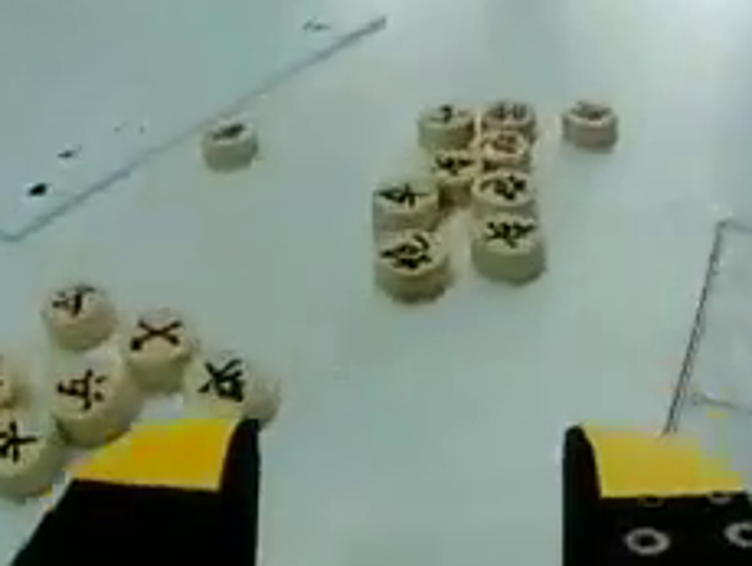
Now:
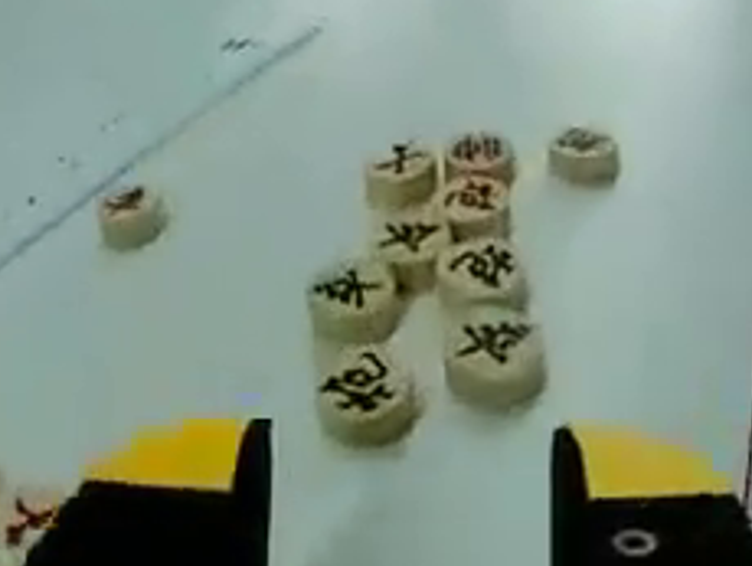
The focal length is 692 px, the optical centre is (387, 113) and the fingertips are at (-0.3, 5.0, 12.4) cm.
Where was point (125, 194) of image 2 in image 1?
[227, 128]
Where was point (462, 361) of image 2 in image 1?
[485, 244]
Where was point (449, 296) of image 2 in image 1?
[479, 207]
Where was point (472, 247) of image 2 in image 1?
[498, 175]
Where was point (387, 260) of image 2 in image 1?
[434, 180]
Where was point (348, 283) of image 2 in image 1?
[403, 191]
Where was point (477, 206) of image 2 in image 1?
[505, 150]
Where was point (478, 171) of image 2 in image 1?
[507, 127]
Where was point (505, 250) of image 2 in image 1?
[523, 179]
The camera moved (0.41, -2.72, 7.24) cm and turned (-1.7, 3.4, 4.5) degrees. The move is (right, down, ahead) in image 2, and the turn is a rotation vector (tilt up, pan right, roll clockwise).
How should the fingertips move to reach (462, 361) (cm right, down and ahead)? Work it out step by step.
In image 1: (485, 244)
Lens distortion: small
Without the rotation = (485, 244) rotated by (1.7, -3.4, -4.5) degrees = (452, 216)
Disparity in y = 216 - 361 = -145 px
Pixels from centre = 216 - 113 = 103 px
Depth = (focal length * move down - pixels from centre * move ahead) / disparity = (692 * (-2.72) - 103 * 7.24) / (-145) = (-1882.24 - 745.72) / (-145) = -2627.96 / (-145) = 18.1 cm
Right of the camera: about 2.1 cm
Down from the camera: about 6.8 cm
From the fingertips = (right, down, depth) - fingertips = (2.1, 6.8, 18.1) - (-0.3, 5.0, 12.4) = (2.4, 1.8, 5.7) cm
Would the fingertips close on that exact spot? no
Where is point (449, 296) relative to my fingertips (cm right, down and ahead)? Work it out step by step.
In image 1: (479, 207)
Lens distortion: small
Without the rotation = (479, 207) rotated by (1.7, -3.4, -4.5) degrees = (443, 180)
Disparity in y = 180 - 296 = -116 px
Pixels from centre = 180 - 113 = 67 px
Depth = (focal length * move down - pixels from centre * move ahead) / disparity = (692 * (-2.72) - 67 * 7.24) / (-116) = (-1882.24 - 485.08) / (-116) = -2367.32 / (-116) = 20.4 cm
Right of the camera: about 1.9 cm
Down from the camera: about 5.5 cm
From the fingertips = (right, down, depth) - fingertips = (1.9, 5.5, 20.4) - (-0.3, 5.0, 12.4) = (2.2, 0.5, 8.0) cm
Would the fingertips close on that exact spot? no
